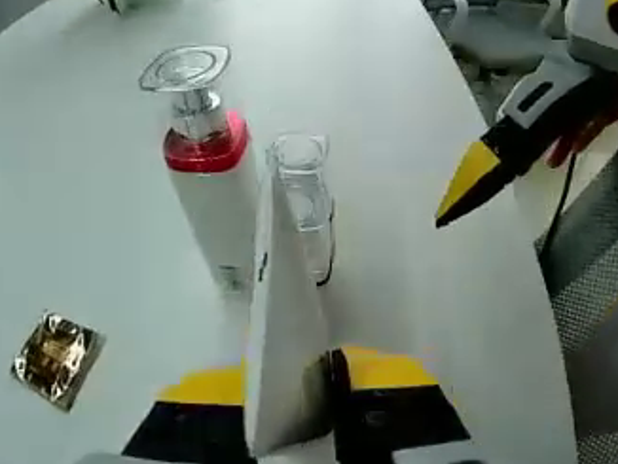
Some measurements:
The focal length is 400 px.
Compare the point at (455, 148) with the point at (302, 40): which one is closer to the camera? point at (455, 148)
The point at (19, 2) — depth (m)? 1.906
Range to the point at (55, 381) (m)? 0.229
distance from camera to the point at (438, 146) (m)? 0.367
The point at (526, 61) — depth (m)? 1.210
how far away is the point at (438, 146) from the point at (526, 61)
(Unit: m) 1.195
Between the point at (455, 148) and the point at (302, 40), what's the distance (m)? 0.304
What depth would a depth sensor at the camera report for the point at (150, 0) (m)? 0.757
